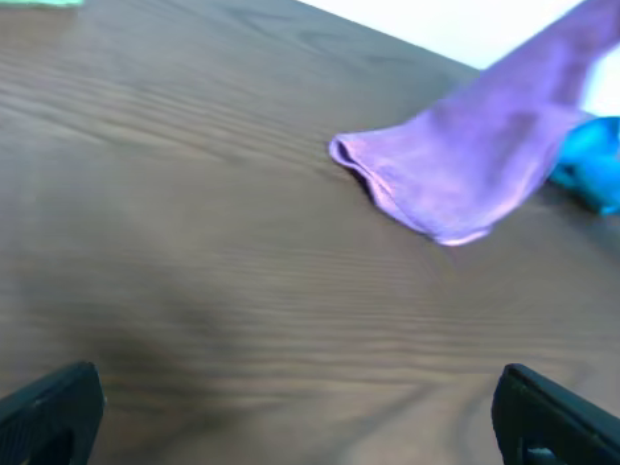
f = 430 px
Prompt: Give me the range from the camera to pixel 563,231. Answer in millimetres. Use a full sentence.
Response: Measured from the camera, pixel 563,231 is 525 mm away.

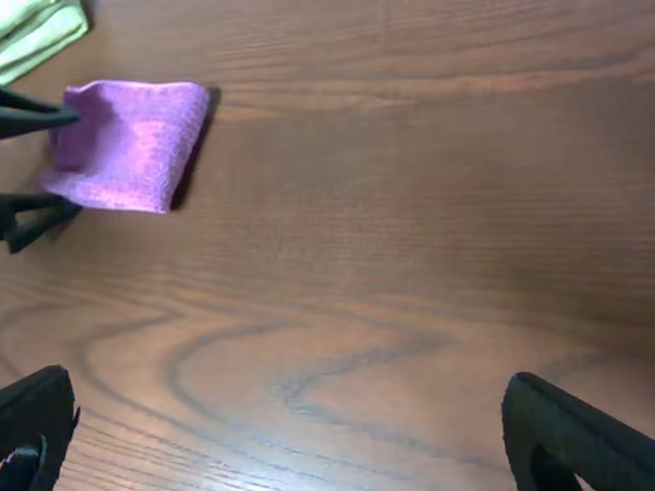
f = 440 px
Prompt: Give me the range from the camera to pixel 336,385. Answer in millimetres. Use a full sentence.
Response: Measured from the camera, pixel 336,385 is 285 mm away.

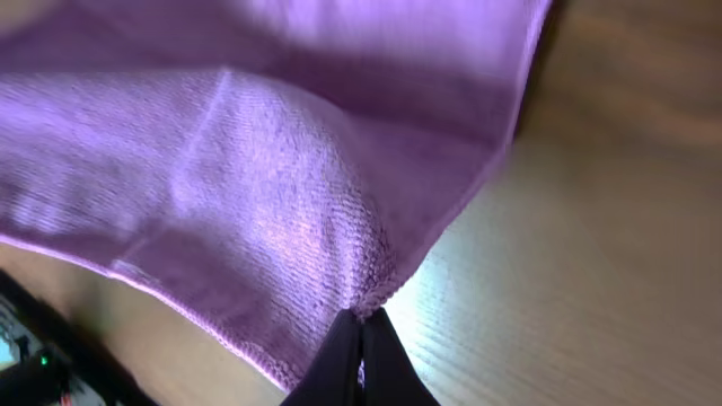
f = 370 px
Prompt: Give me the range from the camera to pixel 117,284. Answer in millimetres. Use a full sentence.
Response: Measured from the camera, pixel 117,284 is 376 mm away.

